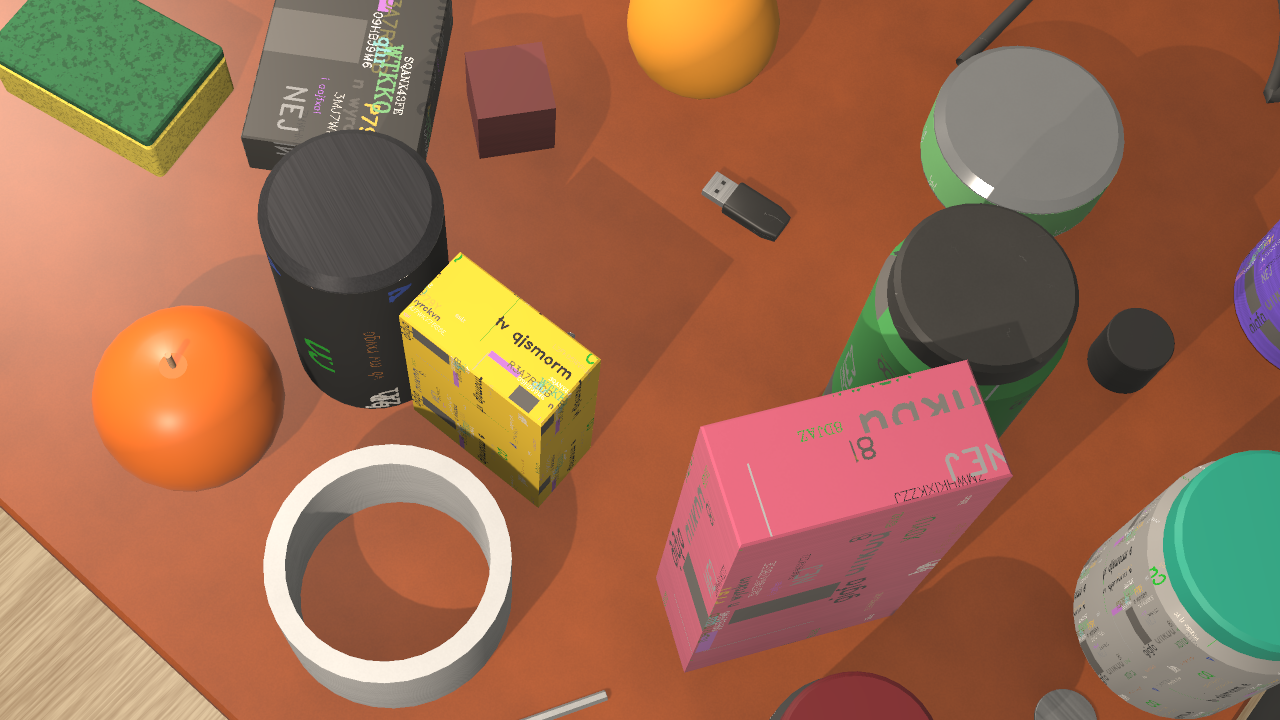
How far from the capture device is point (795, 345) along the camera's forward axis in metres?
0.71

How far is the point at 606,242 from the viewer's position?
723 millimetres

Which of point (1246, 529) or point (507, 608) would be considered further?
point (507, 608)

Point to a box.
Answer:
[824, 511]

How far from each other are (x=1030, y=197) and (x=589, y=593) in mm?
253

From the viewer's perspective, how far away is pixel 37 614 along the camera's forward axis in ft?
5.01

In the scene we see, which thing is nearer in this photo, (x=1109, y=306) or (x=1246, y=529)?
(x=1246, y=529)

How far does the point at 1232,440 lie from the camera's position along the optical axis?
2.318 ft

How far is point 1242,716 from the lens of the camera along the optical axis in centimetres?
156.8

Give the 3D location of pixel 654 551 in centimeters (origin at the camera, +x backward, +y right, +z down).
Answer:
(-67.0, 0.6, 7.8)

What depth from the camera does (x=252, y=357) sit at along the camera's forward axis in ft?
2.07

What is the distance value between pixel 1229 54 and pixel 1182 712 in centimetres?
32.5

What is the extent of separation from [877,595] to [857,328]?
0.10 m

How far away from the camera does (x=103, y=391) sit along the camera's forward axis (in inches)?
24.45

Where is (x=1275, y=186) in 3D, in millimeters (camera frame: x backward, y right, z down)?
(-757, 293, -80)

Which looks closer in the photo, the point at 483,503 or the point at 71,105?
the point at 483,503

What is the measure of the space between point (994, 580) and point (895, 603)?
0.06 meters

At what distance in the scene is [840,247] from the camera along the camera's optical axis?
28.72 inches
